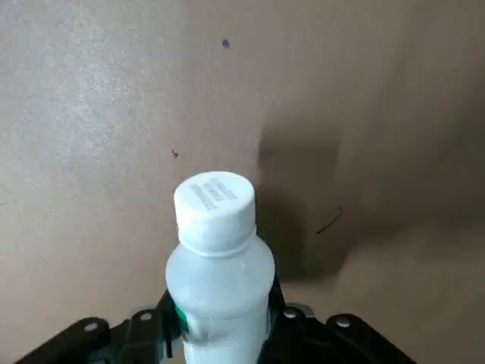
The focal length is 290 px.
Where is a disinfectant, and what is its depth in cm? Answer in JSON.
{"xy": [215, 228], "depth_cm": 9.5}
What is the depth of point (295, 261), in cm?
16.9
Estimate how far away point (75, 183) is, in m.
0.162
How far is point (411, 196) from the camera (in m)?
0.137
